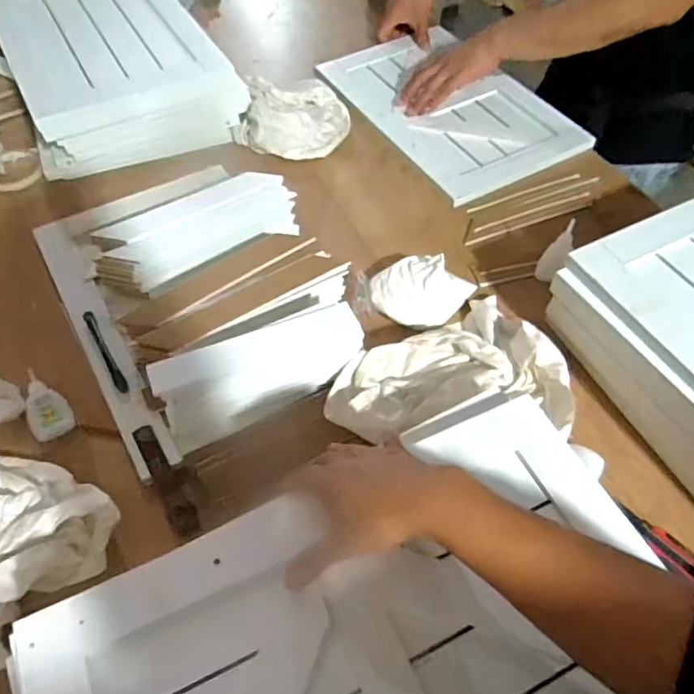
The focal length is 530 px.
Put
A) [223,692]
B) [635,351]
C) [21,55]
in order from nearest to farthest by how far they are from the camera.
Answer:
1. [223,692]
2. [635,351]
3. [21,55]

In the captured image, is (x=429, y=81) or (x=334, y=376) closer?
(x=334, y=376)

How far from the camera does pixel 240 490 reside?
20.49 inches

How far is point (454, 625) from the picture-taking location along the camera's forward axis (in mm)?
351

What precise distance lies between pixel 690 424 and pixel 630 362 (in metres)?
0.077

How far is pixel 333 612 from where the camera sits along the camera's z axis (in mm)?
347

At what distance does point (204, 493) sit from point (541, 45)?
784mm

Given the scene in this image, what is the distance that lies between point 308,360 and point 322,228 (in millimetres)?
258

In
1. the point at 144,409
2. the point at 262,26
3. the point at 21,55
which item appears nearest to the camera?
the point at 144,409

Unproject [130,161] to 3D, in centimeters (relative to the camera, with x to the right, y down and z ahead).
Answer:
(-31.6, -27.1, 80.1)

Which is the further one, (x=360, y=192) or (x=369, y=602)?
(x=360, y=192)

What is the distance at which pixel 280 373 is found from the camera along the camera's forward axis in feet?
1.809

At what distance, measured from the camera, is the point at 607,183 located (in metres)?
0.785

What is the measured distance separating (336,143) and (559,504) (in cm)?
66.1

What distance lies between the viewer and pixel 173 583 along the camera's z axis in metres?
0.364

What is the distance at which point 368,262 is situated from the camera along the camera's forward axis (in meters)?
0.713

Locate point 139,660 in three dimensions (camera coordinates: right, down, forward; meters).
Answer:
(-0.135, 0.205, 0.337)

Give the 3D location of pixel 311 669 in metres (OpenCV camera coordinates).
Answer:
(-0.023, 0.206, 0.328)

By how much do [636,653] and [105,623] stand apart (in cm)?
32.1

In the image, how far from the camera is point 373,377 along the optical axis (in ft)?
1.849

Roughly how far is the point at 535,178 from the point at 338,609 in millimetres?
677

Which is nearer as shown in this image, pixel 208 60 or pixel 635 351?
pixel 635 351

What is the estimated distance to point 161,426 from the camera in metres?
0.556
